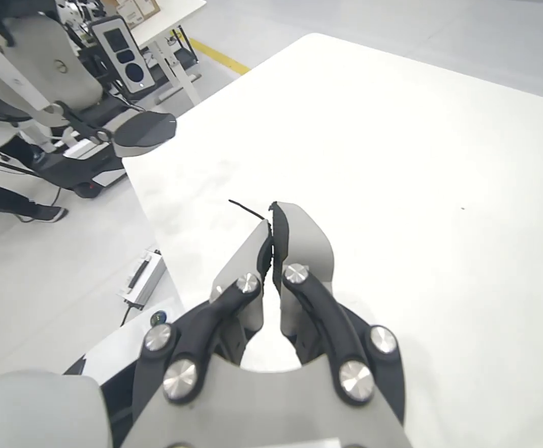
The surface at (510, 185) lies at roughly 0.271 m from the camera.
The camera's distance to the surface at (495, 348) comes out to 0.210 m.
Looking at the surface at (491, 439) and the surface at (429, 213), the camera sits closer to the surface at (491, 439).
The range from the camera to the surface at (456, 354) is 0.215 m.
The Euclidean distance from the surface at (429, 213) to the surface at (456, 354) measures 0.157 m.
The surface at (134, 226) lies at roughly 1.440 m from the camera.
